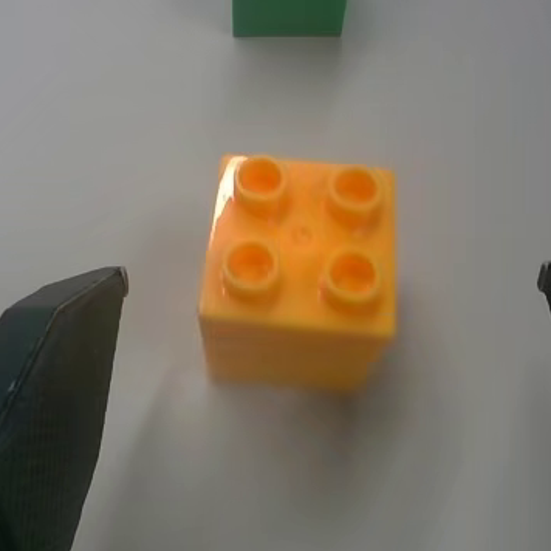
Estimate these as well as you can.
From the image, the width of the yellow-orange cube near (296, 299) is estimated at 2.9 centimeters.
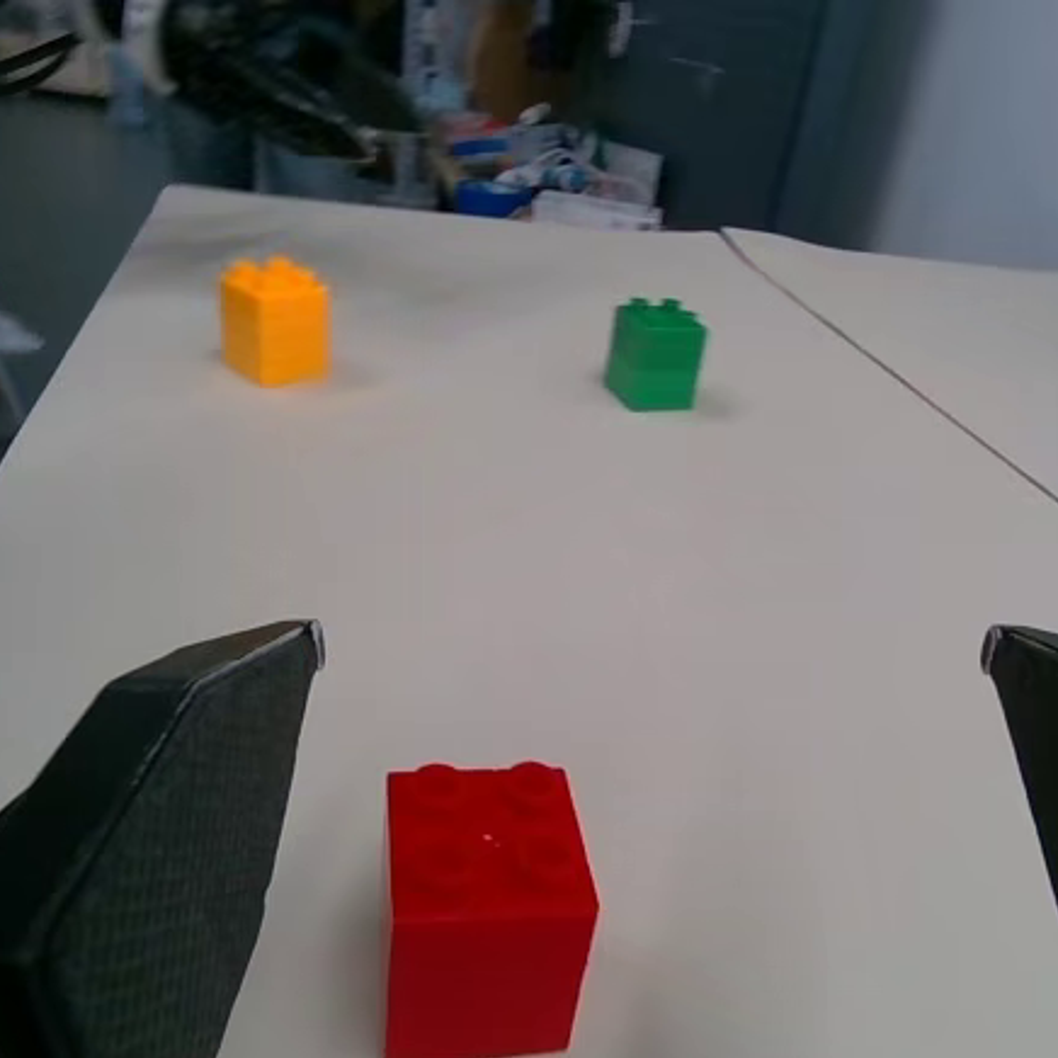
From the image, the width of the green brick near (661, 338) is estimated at 3.7 centimeters.
